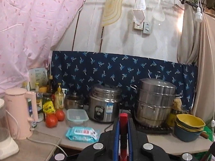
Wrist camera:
How wide must the gripper open to fit around the rice cooker at 104,106? A rough figure will do. Don't use digits.
Two hundred eighteen millimetres.
How far is the rice cooker at 104,106 to the wipes pack at 82,134? A rough figure will do. Don't use digits.
Two hundred seventy-seven millimetres.
